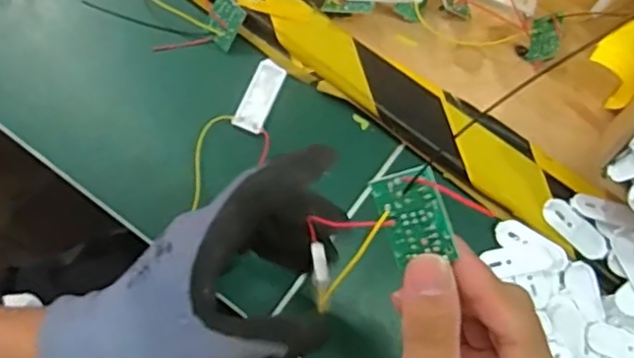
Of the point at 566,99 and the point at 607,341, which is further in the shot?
the point at 566,99

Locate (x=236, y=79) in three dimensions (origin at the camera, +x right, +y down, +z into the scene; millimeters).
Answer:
(-57, -70, 457)

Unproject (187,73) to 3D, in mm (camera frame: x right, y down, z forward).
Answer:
(-92, -75, 462)

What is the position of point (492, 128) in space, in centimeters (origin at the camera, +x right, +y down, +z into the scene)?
(12.3, -3.5, 45.3)

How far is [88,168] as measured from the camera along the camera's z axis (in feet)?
1.450

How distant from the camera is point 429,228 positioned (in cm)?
23.1

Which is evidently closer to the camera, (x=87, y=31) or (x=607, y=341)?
(x=607, y=341)

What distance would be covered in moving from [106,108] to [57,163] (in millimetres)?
50

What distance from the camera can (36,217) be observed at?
2.979ft

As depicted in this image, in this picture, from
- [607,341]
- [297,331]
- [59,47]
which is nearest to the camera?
[297,331]

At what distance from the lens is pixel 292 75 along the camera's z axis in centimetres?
46.7

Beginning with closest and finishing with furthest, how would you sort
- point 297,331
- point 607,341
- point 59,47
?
point 297,331 < point 607,341 < point 59,47

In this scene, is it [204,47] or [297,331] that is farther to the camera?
[204,47]

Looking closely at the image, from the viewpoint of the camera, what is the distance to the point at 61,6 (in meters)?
0.470

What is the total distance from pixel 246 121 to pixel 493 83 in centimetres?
17.7

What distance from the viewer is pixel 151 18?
47.1 centimetres

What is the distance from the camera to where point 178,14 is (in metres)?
0.471

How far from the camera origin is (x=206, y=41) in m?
0.468

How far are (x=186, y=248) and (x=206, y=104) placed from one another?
16.9 centimetres

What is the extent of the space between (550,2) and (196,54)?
0.265 meters

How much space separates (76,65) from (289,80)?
0.153 metres

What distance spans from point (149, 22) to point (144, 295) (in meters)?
0.236

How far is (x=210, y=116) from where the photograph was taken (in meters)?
0.450
